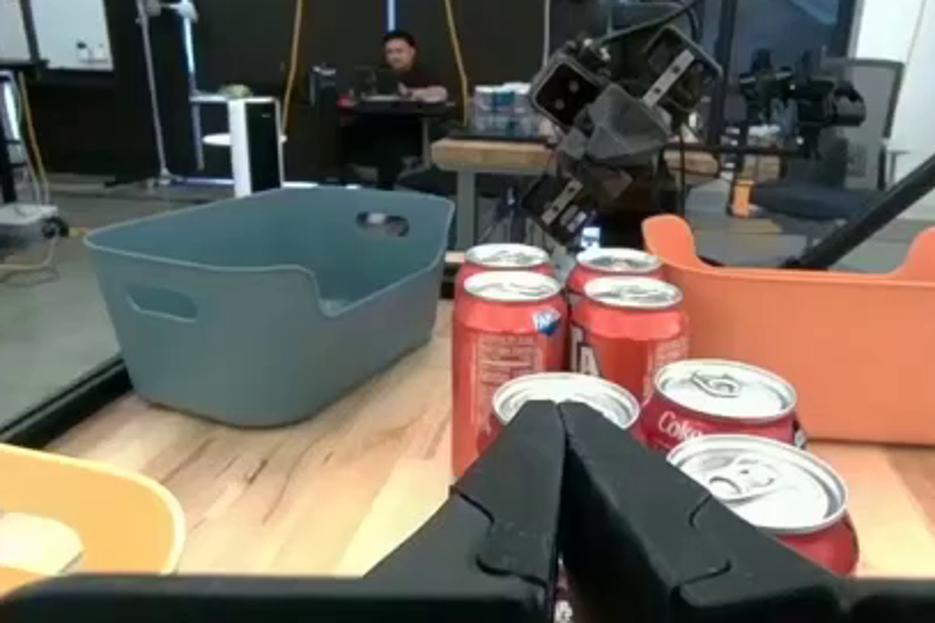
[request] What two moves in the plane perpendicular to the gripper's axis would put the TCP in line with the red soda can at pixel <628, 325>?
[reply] right by 6.2 centimeters, then down by 8.7 centimeters
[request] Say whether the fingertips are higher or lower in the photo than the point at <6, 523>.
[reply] higher
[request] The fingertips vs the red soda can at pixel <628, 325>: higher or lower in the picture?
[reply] lower
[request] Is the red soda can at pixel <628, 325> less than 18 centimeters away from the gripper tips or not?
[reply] no
